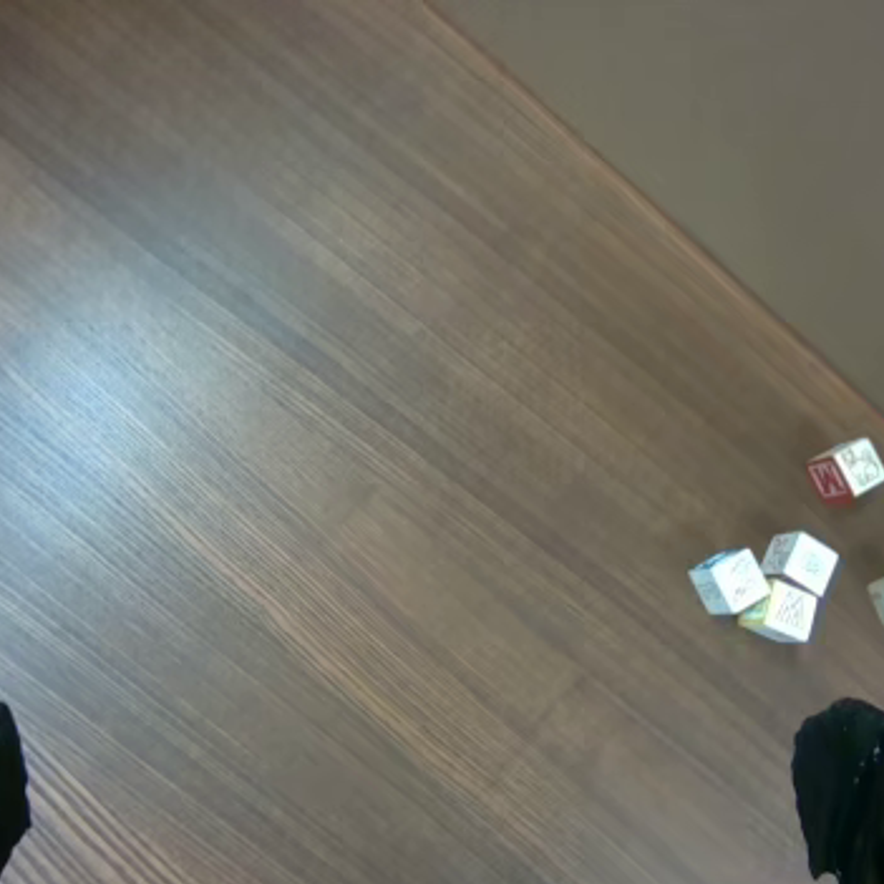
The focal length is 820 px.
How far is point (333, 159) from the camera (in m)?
0.532
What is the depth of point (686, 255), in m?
0.573
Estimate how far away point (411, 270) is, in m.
0.525
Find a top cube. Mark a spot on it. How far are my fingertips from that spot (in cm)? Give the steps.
Where the fingertips would meet: pixel (418, 745), depth ≈ 9.5 cm
Top cube: pixel (844, 469), depth ≈ 52.6 cm
Ahead = object depth − fingertip depth = 52.6 − 9.5 = 43.1 cm
Right of the fingertips ≈ 27.1 cm
Down from the fingertips ≈ -2.5 cm
Total distance = √(ahead² + right² + down²) = √(43.1² + 27.1² + (-2.5)²) = 51.0 cm
